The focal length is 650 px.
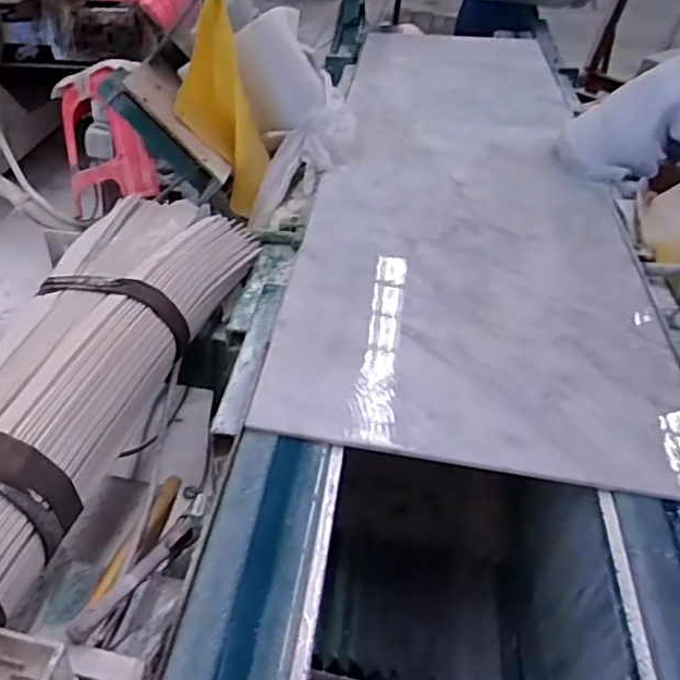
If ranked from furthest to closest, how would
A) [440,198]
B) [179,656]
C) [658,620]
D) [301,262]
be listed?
[440,198] > [301,262] > [658,620] > [179,656]

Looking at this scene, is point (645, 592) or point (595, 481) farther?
point (595, 481)

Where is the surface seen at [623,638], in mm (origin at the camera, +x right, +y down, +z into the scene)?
(287, 316, 723)

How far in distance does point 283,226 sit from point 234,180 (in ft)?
0.676

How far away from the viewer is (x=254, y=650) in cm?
62.6

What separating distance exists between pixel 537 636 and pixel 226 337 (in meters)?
0.693

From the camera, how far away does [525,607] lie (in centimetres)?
106.2

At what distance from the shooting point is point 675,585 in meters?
0.764

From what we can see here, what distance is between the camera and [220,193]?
5.137ft

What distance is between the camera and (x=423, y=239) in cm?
136.0

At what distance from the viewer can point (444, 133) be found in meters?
1.808

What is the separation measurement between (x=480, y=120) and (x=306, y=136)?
571mm

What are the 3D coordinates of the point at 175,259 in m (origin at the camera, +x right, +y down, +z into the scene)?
(-0.315, -0.147, 1.178)

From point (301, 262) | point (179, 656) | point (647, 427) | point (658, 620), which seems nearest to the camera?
point (179, 656)

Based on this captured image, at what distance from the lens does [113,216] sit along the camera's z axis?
130.5 centimetres

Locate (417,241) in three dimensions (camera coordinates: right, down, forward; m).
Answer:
(0.138, -0.191, 1.347)

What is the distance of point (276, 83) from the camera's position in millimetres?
1441

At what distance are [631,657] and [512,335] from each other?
1.658ft

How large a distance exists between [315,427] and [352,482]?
21.23 inches

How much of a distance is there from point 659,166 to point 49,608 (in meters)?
1.498

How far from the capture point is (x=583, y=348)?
3.572ft
